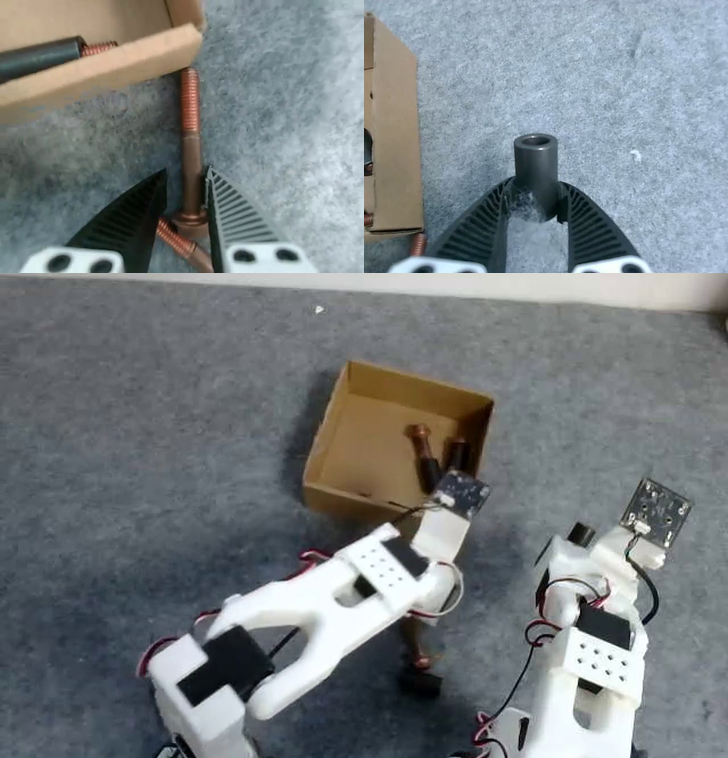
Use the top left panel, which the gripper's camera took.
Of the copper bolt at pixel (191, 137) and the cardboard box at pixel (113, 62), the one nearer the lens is the cardboard box.
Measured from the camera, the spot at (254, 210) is 94mm away.
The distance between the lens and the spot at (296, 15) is 118mm.
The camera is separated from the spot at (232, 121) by 122mm.
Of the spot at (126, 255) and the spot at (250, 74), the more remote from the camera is the spot at (250, 74).
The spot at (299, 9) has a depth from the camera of 117mm.
